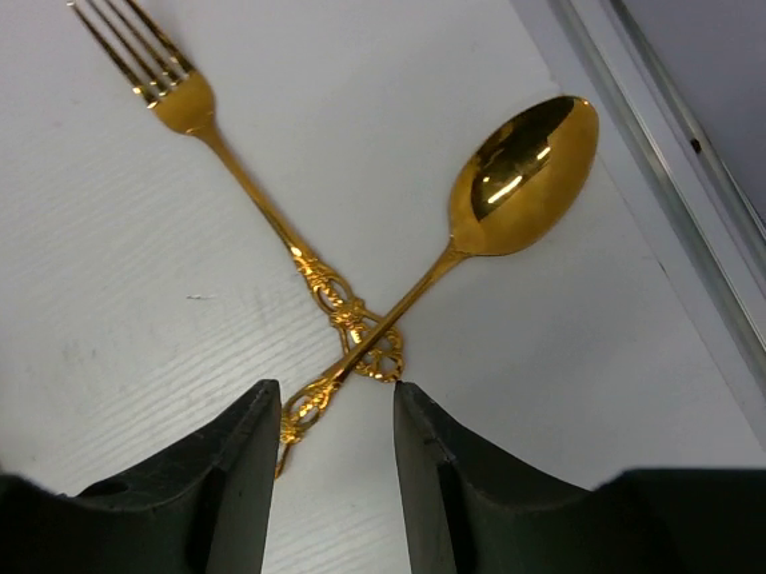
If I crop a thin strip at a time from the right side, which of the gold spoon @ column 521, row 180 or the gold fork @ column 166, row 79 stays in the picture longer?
the gold fork

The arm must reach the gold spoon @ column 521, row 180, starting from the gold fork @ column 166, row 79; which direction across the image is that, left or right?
right

